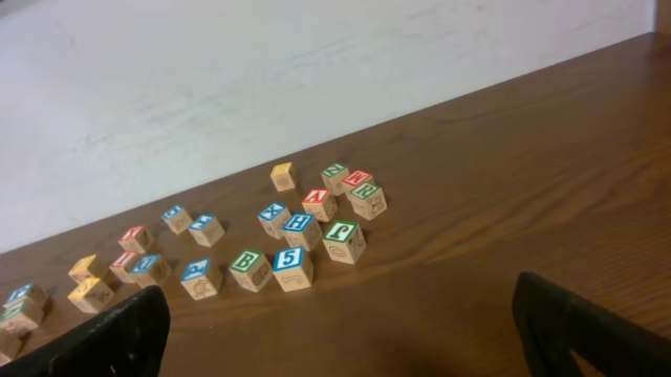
- Is the fingertip distance to the block located at (250, 268) shorter than 8.3 in?
- Nope
